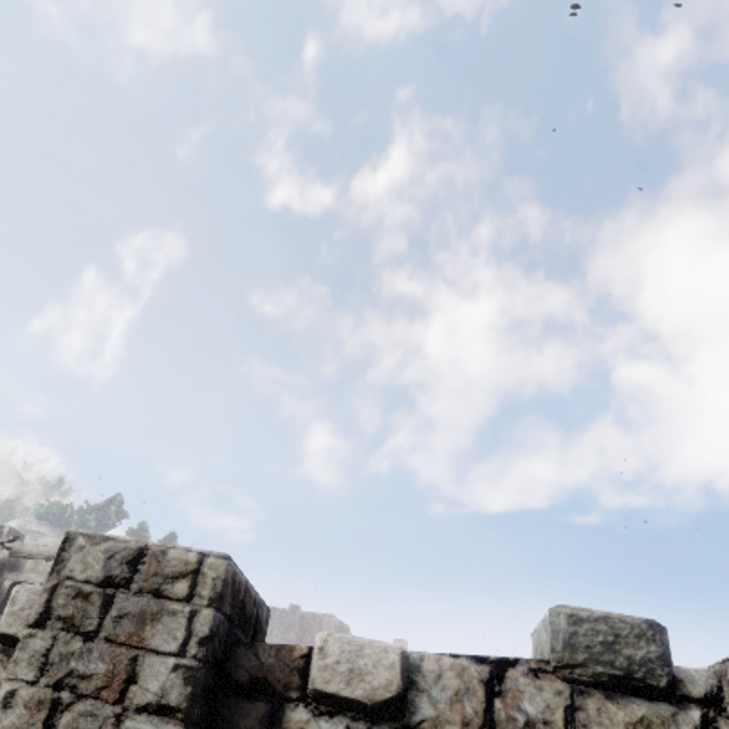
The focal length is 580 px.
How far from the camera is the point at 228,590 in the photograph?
3595mm

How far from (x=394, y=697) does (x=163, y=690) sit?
1386mm

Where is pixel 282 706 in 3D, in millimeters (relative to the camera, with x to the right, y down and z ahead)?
(-524, 2170, 3394)

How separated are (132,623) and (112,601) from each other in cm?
22

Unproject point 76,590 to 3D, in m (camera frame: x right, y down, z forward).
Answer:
(-1.94, 1.54, 3.56)

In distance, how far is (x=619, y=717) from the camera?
10.7 ft

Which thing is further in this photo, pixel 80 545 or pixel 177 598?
pixel 80 545

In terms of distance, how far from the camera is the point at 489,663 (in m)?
3.49

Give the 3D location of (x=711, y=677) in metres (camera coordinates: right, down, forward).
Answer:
(1.99, 1.84, 3.38)

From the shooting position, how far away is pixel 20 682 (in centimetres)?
321

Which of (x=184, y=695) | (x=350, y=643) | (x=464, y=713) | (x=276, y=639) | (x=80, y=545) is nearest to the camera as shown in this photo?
(x=184, y=695)

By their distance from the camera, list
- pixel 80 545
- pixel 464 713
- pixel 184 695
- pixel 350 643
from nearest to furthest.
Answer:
1. pixel 184 695
2. pixel 464 713
3. pixel 350 643
4. pixel 80 545

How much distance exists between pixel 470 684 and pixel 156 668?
1.91 metres

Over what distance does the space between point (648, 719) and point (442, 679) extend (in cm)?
114

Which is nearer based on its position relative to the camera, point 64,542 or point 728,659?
point 728,659

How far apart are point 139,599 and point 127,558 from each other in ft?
1.06

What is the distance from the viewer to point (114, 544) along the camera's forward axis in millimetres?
3758

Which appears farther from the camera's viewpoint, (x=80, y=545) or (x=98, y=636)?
(x=80, y=545)

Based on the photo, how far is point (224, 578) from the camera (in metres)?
3.57

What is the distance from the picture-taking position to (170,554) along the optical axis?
3676mm

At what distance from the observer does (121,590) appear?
3542 mm

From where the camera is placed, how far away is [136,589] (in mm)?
3542

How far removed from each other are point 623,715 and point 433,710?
106cm
